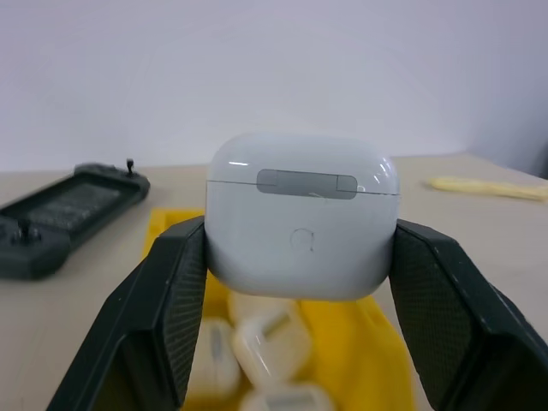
* **the case at (x=301, y=215) real width:** 0.050 m
* **camera-to-case at (x=301, y=215) distance:** 0.086 m
